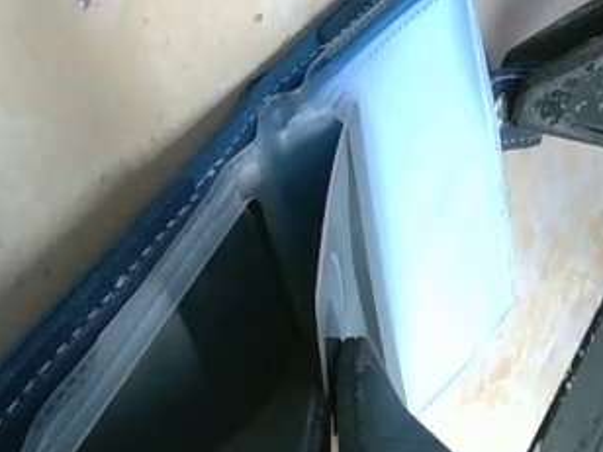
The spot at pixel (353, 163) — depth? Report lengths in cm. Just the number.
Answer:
16
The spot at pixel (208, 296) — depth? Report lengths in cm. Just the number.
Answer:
13
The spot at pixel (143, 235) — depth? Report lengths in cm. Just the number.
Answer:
12
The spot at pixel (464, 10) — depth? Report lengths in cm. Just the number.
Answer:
18
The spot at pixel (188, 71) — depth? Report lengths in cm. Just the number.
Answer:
13
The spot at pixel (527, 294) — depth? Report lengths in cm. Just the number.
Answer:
28
